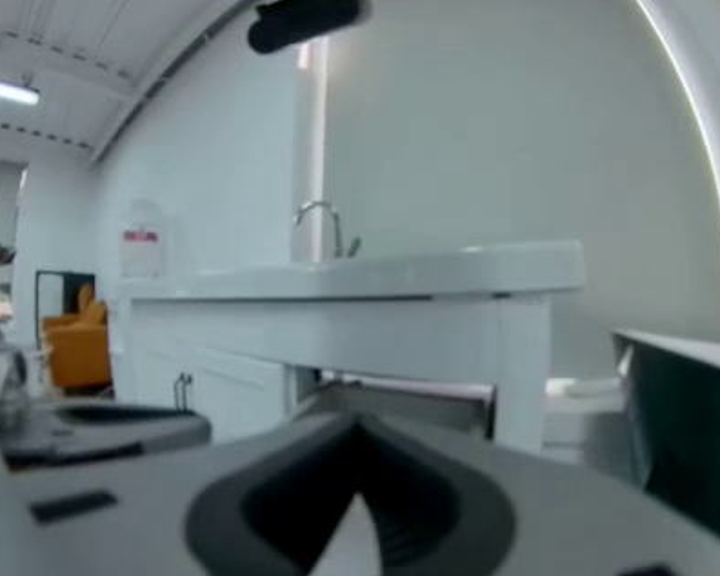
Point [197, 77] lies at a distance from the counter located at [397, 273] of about 2.259 m.
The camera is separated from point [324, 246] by 1.130 m.
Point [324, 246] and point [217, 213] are 0.600 m apart.
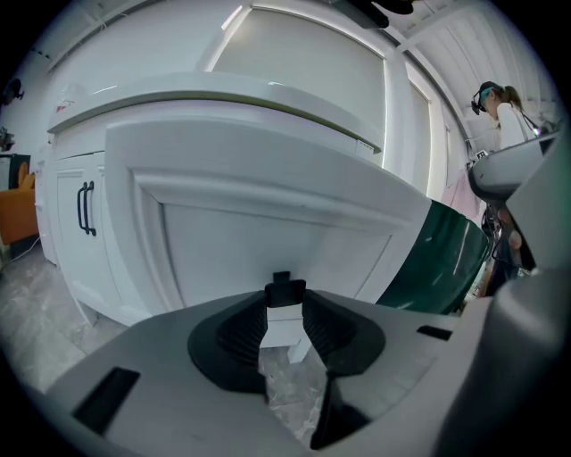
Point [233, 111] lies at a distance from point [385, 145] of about 1.342 m.
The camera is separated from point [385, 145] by 0.919 m.
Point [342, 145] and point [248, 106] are 0.185 m apart.
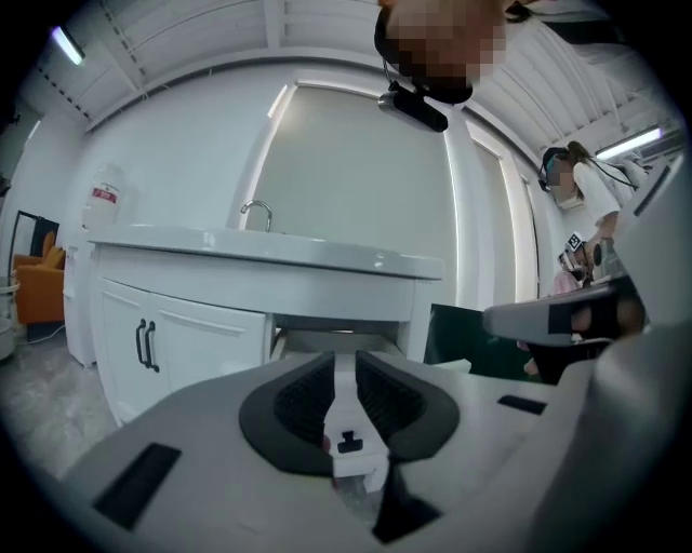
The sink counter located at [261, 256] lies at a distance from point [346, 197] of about 0.867 m.
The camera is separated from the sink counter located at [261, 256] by 0.258 m.
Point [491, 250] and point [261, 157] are 1.791 m apart.
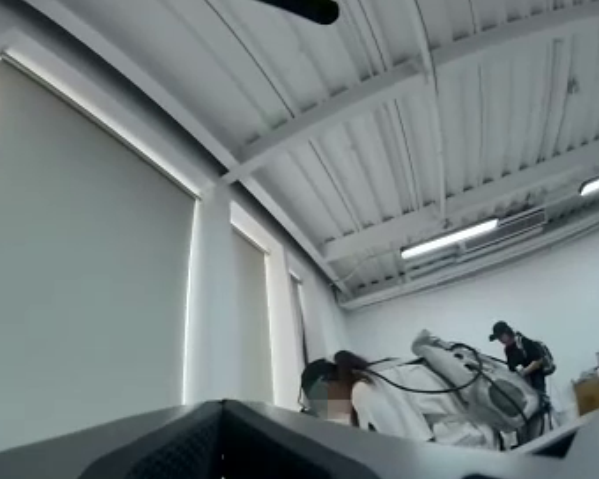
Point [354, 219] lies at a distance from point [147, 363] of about 2.465 m.
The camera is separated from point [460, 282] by 3.627 m.
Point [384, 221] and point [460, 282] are 1.611 m apart.
